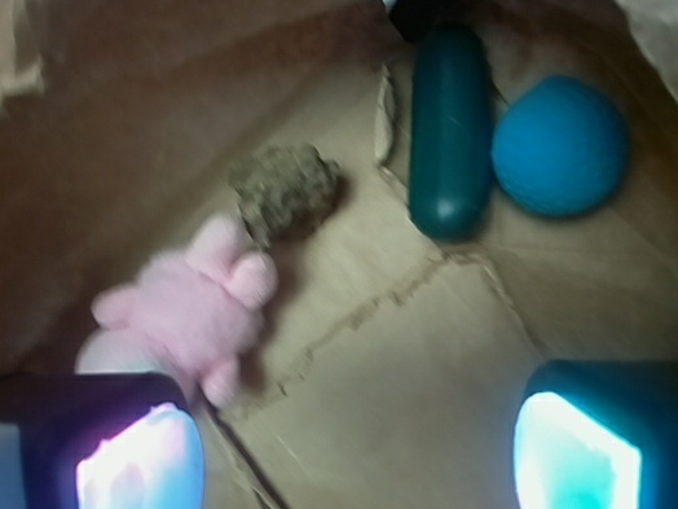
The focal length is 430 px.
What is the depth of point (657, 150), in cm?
13.0
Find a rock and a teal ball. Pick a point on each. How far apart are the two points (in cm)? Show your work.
Rock: at (287, 189), depth: about 13.8 cm
Teal ball: at (562, 148), depth: about 11.8 cm
Gap in the image plane: about 8.0 cm
Depth gap = 13.8 - 11.8 = 2.0 cm
Total distance = sqrt(gap in the image plane^2 + depth gap^2) = sqrt(8.0^2 + 2.0^2) = 8.2 cm
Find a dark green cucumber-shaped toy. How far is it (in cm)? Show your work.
Pixel: (452, 130)
Edges: (411, 130), (492, 133)
Apparent size = sqrt((492 - 411)^2 + (133 - 130)^2) = 81 px
True size: about 2.5 cm
Distance from the camera = focal length * true size / apparent size = 430 * 2.5 / 81 = 13.3 cm
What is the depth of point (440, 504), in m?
0.140
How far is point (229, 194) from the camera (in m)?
0.169
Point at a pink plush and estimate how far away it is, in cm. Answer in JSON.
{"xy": [196, 305], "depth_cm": 13.4}
